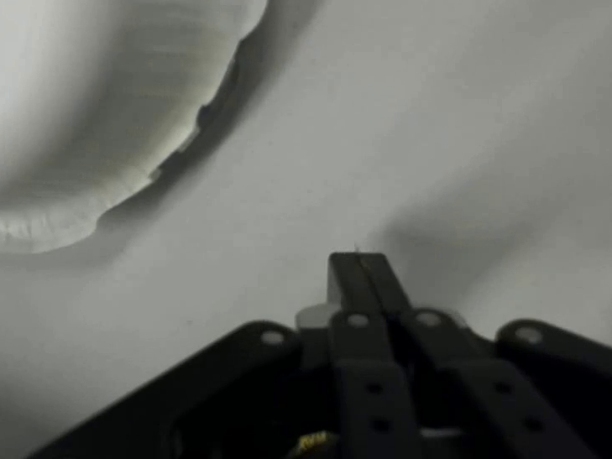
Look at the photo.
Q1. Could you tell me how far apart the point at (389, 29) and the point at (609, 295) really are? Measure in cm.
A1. Estimated: 11.3 centimeters.

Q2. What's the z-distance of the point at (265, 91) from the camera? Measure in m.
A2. It's 0.162 meters away.

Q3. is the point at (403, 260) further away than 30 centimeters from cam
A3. No.

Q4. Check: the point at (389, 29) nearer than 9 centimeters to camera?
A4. No.

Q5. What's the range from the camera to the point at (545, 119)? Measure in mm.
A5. About 172 millimeters.

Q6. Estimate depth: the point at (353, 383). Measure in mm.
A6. The point at (353, 383) sits about 101 millimeters away.

